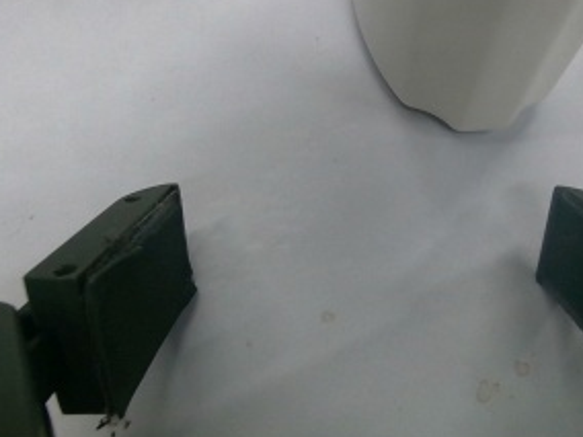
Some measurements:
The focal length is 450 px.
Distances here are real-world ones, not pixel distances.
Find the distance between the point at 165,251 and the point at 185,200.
3.2cm
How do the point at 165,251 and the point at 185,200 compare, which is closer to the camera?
the point at 165,251
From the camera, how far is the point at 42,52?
13.7cm
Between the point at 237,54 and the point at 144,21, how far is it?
3.2cm
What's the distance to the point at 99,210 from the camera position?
11.6cm
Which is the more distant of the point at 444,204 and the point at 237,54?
the point at 237,54
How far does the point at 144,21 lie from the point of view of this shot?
14.0cm
